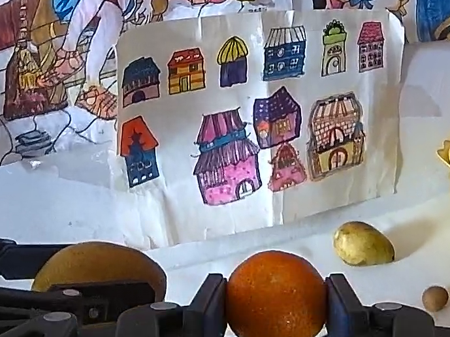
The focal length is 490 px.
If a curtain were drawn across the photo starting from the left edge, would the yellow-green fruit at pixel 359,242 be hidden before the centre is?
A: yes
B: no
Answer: B: no
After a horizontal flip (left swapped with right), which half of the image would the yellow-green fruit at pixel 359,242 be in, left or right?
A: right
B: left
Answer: B: left
